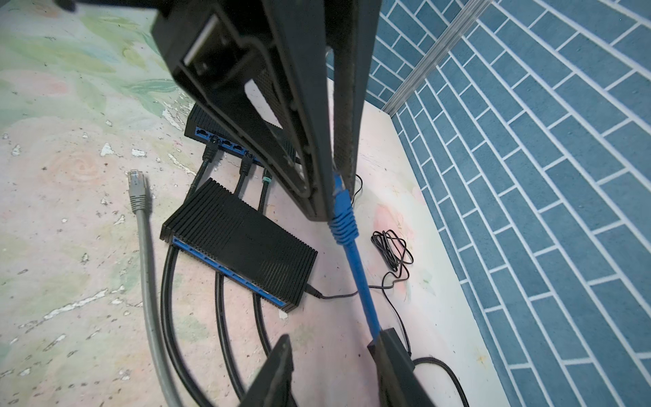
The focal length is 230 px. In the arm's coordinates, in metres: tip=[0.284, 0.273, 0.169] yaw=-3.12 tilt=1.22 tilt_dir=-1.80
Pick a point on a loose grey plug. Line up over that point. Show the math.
Loose grey plug: pixel (137, 187)
Spot straight below the gripper: (227, 377)
Gap right in the picture ≈ -0.123 m
Gap up in the picture ≈ 0.139 m
Picture right, in the arm's axes = (cos(yaw), sin(yaw)) = (cos(-3.12), sin(-3.12)) = (-1.000, -0.022)
Picture up, in the arm's axes = (-sin(yaw), cos(yaw)) = (0.022, -1.000)
Move = gap right × picture right + gap up × picture up = -0.123 × (-1.000, -0.022) + 0.139 × (0.022, -1.000) = (0.126, -0.136) m
Target = tip + move = (0.284, 0.273) + (0.126, -0.136) = (0.410, 0.137) m
Length of the move = √(0.126² + (-0.136)²) = 0.185 m
Lined up before the move (within 0.02 m)? 0.185 ≥ 0.02, so no
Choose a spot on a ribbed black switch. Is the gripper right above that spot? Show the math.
Ribbed black switch: pixel (243, 243)
Spot straight below the gripper: (227, 377)
Gap right in the picture ≈ -0.019 m, after correcting for the viewing angle (in raw pixels, the point is right of the landing spot)
Gap up in the picture ≈ 0.103 m
Picture right, in the arm's axes = (cos(yaw), sin(yaw)) = (cos(-3.12), sin(-3.12)) = (-1.000, -0.022)
Picture up, in the arm's axes = (-sin(yaw), cos(yaw)) = (0.022, -1.000)
Move = gap right × picture right + gap up × picture up = -0.019 × (-1.000, -0.022) + 0.103 × (0.022, -1.000) = (0.021, -0.103) m
Target = tip + move = (0.284, 0.273) + (0.021, -0.103) = (0.305, 0.170) m
Length of the move = √(0.021² + (-0.103)²) = 0.105 m
Lined up (within 0.02 m)? 0.105 ≥ 0.02, so no
